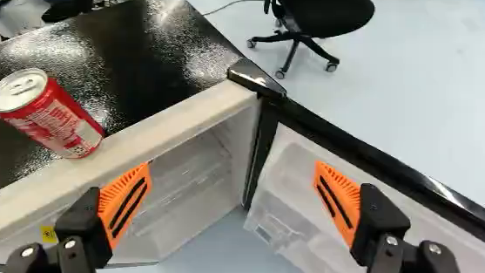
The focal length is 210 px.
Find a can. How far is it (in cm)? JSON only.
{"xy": [27, 98], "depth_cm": 18.3}
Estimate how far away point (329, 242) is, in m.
0.37
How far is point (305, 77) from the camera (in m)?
1.47
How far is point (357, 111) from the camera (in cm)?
130.1
